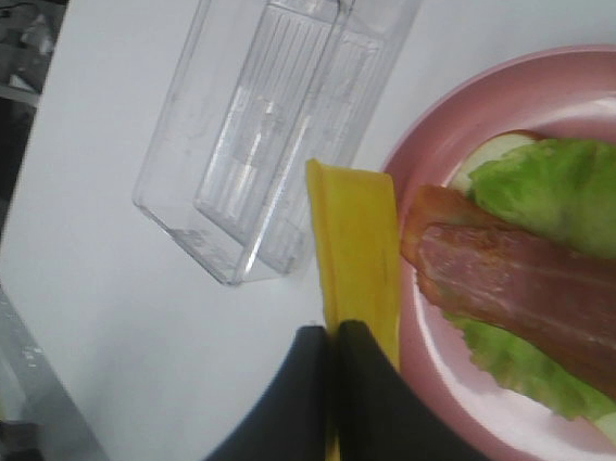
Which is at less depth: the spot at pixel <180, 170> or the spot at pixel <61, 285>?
The spot at pixel <180, 170> is nearer the lens.

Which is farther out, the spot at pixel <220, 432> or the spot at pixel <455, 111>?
The spot at pixel <220, 432> is farther.

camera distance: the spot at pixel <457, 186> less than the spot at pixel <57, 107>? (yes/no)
yes

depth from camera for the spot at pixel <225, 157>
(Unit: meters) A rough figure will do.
Roughly 0.42 m from the viewpoint.

